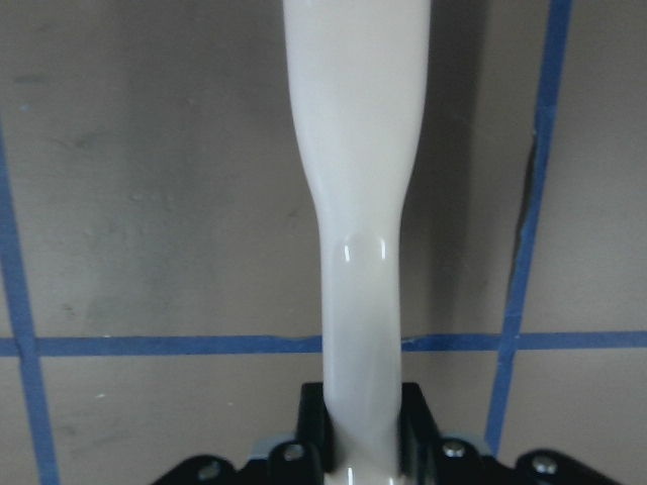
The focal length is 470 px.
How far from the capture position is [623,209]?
0.229 meters

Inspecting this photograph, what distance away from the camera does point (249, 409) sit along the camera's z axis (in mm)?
242

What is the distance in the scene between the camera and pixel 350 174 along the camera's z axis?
137mm

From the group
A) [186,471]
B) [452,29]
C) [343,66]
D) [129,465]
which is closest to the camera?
[186,471]

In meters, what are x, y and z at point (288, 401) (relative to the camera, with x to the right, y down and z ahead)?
(-0.021, 0.084, 0.243)

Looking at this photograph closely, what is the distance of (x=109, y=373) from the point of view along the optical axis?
8.98 inches

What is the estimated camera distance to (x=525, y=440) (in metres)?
0.266

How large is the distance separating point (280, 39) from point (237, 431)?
19.3 centimetres

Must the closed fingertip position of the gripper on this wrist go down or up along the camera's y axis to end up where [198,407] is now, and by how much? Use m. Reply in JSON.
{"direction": "down", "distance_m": 0.026}

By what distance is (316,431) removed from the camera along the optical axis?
0.126 meters

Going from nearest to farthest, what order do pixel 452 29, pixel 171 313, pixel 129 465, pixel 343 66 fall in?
pixel 343 66, pixel 452 29, pixel 171 313, pixel 129 465

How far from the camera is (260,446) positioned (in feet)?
0.838

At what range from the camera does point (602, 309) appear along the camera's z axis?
24.5cm

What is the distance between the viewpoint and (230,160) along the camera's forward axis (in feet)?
0.668

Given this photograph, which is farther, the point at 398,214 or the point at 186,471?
the point at 398,214

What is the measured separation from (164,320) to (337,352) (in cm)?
11.5

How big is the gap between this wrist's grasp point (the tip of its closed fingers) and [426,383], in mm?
98

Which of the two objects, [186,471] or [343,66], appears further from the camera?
[343,66]

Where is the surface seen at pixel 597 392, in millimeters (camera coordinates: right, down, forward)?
(151, 86, 262)

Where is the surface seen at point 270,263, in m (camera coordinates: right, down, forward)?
(-0.028, 0.011, 0.220)

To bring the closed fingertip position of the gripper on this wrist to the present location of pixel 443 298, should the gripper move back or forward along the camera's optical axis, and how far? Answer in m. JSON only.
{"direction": "forward", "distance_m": 0.074}

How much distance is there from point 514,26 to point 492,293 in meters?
0.124

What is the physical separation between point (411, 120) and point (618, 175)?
140 mm

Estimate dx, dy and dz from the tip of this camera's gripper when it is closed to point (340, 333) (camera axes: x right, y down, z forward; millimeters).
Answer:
(-8, -32, -19)

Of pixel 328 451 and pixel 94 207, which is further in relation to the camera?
pixel 94 207

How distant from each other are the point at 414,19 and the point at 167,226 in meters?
0.136
